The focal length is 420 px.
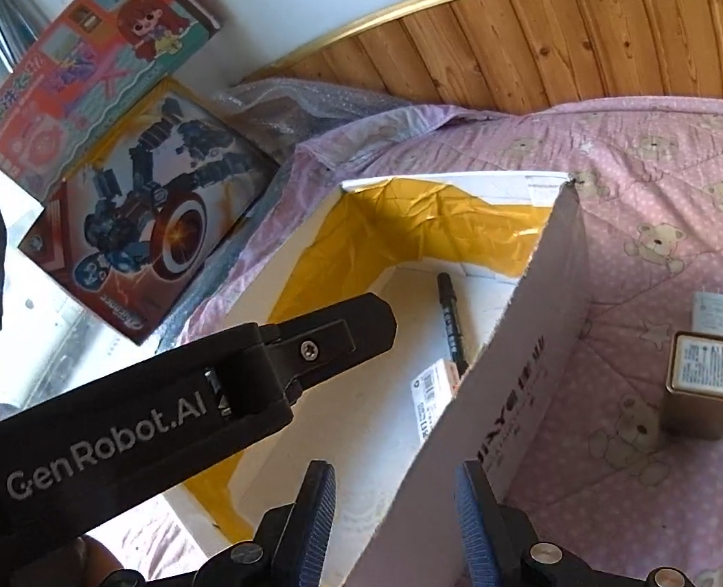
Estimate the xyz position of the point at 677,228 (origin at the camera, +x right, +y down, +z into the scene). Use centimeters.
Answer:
(27.9, -7.2, 30.1)

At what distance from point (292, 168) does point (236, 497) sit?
590 millimetres

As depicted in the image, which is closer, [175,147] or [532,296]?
[532,296]

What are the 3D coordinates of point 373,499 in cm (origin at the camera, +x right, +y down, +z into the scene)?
(0.7, 15.2, 28.9)

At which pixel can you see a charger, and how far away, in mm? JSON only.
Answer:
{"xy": [710, 315], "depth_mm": 226}

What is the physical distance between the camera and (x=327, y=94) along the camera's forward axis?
2.360ft

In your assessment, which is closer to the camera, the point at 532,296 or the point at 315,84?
the point at 532,296

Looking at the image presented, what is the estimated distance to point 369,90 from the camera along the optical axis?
721mm

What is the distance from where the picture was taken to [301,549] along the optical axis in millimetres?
75

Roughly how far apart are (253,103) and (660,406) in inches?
31.57

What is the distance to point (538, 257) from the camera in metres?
0.211

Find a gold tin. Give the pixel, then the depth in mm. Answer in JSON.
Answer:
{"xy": [699, 384], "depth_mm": 179}

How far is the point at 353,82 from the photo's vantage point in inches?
28.81

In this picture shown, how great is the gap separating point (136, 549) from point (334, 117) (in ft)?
2.435

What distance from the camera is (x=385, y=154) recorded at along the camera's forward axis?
0.683 m

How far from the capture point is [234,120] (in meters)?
0.781

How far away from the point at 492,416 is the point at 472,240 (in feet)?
0.653

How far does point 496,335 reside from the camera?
18.7cm

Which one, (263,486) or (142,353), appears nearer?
(263,486)
